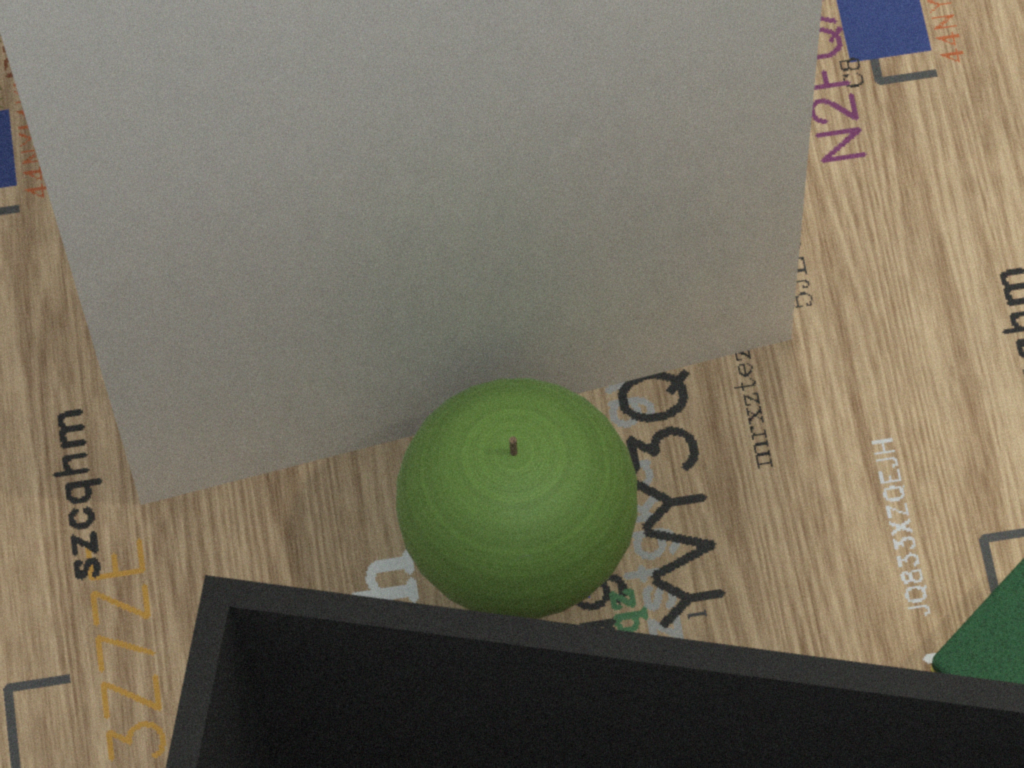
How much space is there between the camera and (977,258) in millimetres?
1329

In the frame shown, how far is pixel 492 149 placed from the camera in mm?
1136

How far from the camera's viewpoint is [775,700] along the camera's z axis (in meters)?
1.04

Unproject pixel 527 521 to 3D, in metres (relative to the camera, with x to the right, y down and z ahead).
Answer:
(0.005, 0.045, 1.212)

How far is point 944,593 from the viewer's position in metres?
1.27

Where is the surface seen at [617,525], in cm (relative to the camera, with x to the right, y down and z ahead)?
(3.5, 4.7, 122.9)

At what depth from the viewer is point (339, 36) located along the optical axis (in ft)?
3.46

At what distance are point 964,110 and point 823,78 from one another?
0.05 m

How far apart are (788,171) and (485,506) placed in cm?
14.9

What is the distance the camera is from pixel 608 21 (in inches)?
42.75

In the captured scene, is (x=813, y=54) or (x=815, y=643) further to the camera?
(x=815, y=643)

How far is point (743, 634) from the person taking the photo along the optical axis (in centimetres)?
126.9

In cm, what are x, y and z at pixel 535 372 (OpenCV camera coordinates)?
(0.8, -0.4, 128.5)

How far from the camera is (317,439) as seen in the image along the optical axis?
4.222ft

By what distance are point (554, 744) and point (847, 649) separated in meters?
0.19

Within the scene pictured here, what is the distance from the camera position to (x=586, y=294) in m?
1.24

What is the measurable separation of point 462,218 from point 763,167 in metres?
0.10

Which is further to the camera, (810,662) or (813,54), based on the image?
(813,54)

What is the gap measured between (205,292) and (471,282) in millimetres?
94

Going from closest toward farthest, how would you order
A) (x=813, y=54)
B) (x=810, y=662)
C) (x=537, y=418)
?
(x=810, y=662)
(x=813, y=54)
(x=537, y=418)

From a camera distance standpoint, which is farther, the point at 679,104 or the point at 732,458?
the point at 732,458

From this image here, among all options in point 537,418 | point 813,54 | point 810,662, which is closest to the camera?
point 810,662

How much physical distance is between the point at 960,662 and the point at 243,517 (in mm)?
257
